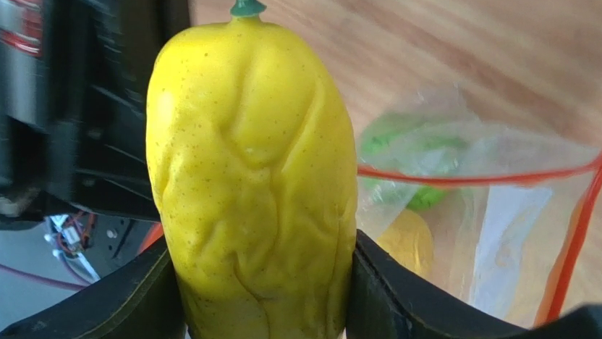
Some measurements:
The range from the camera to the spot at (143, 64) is 13 cm.
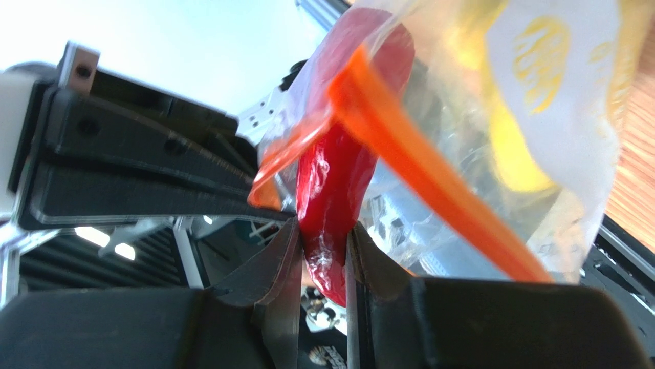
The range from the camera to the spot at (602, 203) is 27 cm.
